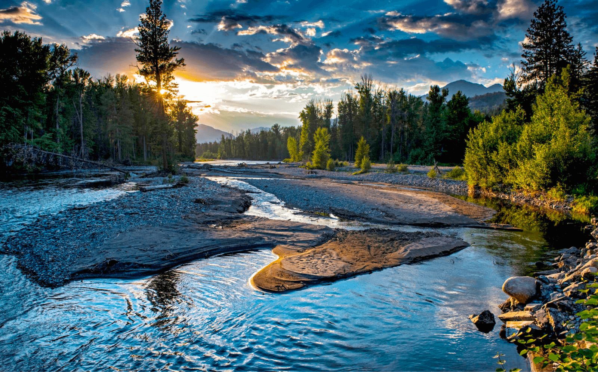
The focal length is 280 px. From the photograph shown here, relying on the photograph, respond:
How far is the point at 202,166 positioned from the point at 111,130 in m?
20.4

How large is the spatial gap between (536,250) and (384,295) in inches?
290

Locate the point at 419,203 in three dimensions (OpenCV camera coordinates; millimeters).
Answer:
(7765, 1120, 17859)

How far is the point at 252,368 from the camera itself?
4.35m

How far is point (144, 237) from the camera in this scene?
9.58 m

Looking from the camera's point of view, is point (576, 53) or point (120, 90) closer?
point (576, 53)

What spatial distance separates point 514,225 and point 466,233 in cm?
354

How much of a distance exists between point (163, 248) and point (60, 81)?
174ft

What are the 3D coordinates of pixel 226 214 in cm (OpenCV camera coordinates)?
(-361, 141, 1384)

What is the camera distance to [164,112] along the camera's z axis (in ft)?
96.2

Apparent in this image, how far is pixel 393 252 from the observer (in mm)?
9305

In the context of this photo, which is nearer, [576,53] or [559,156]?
[559,156]

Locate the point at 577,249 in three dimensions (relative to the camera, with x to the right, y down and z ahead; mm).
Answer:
(9775, 2209, 9727)

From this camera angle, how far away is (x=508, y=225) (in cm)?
1358

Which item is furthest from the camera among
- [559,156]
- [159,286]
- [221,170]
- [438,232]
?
[221,170]

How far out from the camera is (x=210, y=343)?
4.82 meters

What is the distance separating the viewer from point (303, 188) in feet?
81.3

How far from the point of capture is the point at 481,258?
9.13 m

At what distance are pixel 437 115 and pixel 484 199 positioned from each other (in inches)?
1363

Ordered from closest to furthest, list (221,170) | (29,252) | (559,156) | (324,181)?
(29,252), (559,156), (324,181), (221,170)

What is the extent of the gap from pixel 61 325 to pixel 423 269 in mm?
8620

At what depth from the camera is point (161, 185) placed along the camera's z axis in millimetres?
22312

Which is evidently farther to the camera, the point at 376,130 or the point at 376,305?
the point at 376,130
